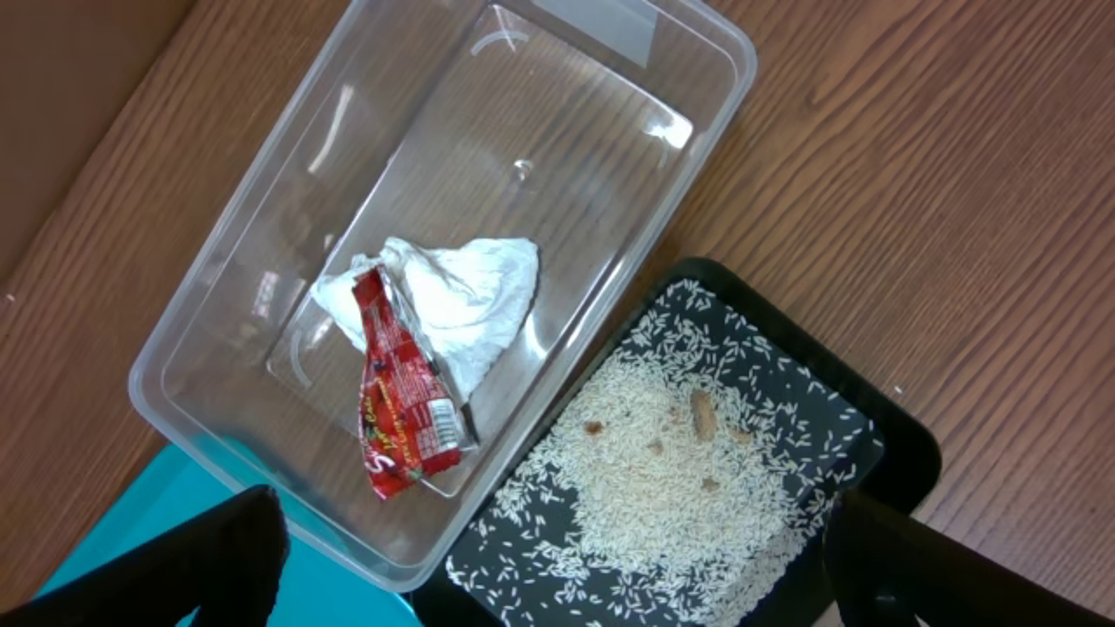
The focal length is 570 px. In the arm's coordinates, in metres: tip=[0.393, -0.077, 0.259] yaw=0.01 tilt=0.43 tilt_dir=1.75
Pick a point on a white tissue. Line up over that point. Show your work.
White tissue: at (466, 286)
Where the gripper would land: (585, 365)
Gap right in the image ≈ -0.074 m
Gap up in the image ≈ 0.049 m
Image right, in the arm's axes = (cos(yaw), sin(yaw)) = (cos(0.01), sin(0.01)) = (1.000, 0.010)
Image up, in the arm's axes = (-sin(yaw), cos(yaw)) = (-0.010, 1.000)
Move = gap right × image right + gap up × image up = -0.074 × (1.000, 0.010) + 0.049 × (-0.010, 1.000) = (-0.074, 0.048) m
Target = tip + move = (0.393, -0.077) + (-0.074, 0.048) = (0.319, -0.029) m
Distance to move = √((-0.074)² + 0.048²) = 0.088 m
Lined up already (within 0.02 m)? 0.088 ≥ 0.02, so no
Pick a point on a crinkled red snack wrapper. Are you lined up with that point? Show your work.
Crinkled red snack wrapper: at (412, 425)
Where the gripper would land: (585, 365)
Gap right in the image ≈ -0.103 m
Gap up in the image ≈ -0.037 m
Image right, in the arm's axes = (cos(yaw), sin(yaw)) = (cos(0.01), sin(0.01)) = (1.000, 0.010)
Image up, in the arm's axes = (-sin(yaw), cos(yaw)) = (-0.010, 1.000)
Move = gap right × image right + gap up × image up = -0.103 × (1.000, 0.010) + (-0.037) × (-0.010, 1.000) = (-0.103, -0.038) m
Target = tip + move = (0.393, -0.077) + (-0.103, -0.038) = (0.290, -0.115) m
Distance to move = √((-0.103)² + (-0.038)²) = 0.110 m
Lined up (within 0.02 m)? 0.110 ≥ 0.02, so no
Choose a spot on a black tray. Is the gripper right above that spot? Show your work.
Black tray: at (899, 479)
Where the gripper would land: (585, 365)
Gap right in the image ≈ 0.182 m
Gap up in the image ≈ -0.061 m
Image right, in the arm's axes = (cos(yaw), sin(yaw)) = (cos(0.01), sin(0.01)) = (1.000, 0.010)
Image up, in the arm's axes = (-sin(yaw), cos(yaw)) = (-0.010, 1.000)
Move = gap right × image right + gap up × image up = 0.182 × (1.000, 0.010) + (-0.061) × (-0.010, 1.000) = (0.183, -0.059) m
Target = tip + move = (0.393, -0.077) + (0.183, -0.059) = (0.576, -0.136) m
Distance to move = √(0.183² + (-0.059)²) = 0.192 m
Lined up (within 0.02 m)? 0.192 ≥ 0.02, so no
